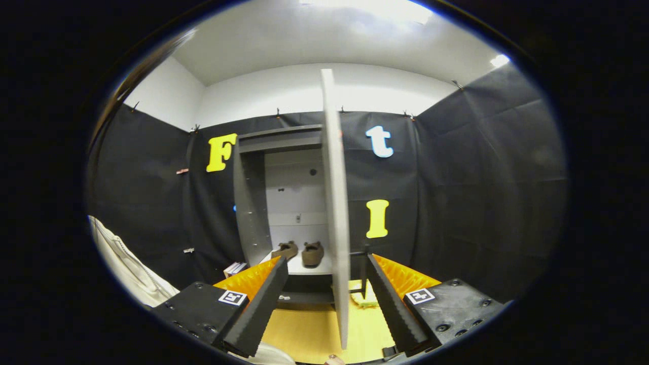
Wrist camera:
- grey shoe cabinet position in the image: x=250, y=203
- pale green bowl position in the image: Pale green bowl not visible
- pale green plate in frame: No
